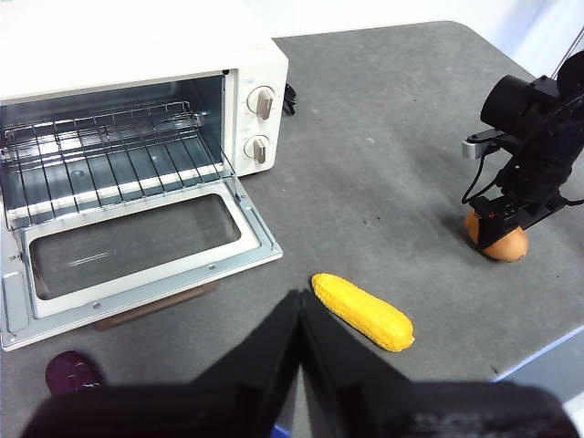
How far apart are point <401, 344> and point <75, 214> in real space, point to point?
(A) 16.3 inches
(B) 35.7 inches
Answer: A
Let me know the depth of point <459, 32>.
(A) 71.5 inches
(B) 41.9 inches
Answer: B
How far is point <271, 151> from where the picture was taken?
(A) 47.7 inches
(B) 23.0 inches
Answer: B
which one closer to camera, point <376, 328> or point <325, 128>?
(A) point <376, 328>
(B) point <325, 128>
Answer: A
